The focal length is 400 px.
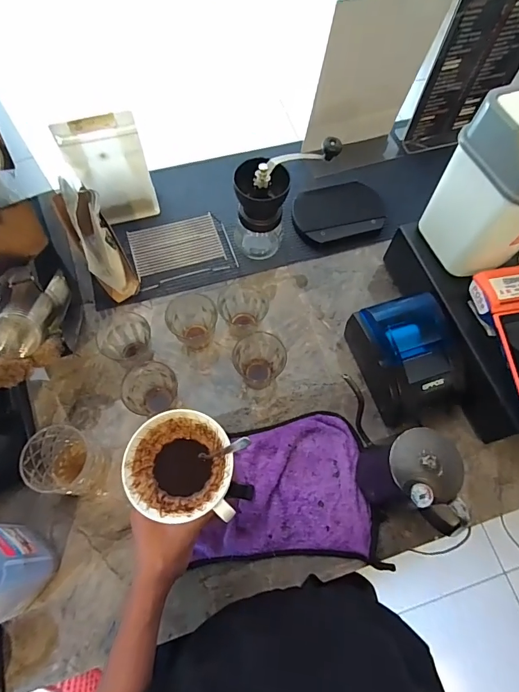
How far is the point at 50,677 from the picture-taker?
49.4 centimetres

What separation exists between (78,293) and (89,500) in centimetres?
35.1

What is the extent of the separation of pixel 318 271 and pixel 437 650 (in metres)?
1.354

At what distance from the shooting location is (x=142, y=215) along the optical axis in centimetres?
77.1

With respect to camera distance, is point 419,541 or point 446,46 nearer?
point 419,541

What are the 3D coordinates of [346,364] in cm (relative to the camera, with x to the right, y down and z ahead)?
(14.7, 3.1, 67.4)

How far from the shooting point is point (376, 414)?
0.641 metres

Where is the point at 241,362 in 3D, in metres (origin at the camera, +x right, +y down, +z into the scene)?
(-0.028, 0.027, 0.643)

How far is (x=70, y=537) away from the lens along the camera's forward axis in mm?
556

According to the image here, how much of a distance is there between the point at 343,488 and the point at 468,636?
1177 millimetres

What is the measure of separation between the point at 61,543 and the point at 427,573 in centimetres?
131.0

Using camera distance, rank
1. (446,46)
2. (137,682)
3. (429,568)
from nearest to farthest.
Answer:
(137,682) < (446,46) < (429,568)

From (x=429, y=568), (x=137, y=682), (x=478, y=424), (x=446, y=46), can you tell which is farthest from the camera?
(x=429, y=568)

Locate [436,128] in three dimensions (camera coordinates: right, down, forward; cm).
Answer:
(36.9, -45.4, 83.9)

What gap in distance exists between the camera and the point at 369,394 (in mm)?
641

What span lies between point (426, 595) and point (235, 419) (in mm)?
1216

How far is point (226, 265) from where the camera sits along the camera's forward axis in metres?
0.732

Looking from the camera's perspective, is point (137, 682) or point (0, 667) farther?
point (0, 667)

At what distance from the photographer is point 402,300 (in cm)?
60.9

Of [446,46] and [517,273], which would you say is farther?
[446,46]

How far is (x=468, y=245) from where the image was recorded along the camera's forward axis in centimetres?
56.0

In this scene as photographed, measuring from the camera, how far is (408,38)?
2.366ft

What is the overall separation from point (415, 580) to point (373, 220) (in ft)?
4.181
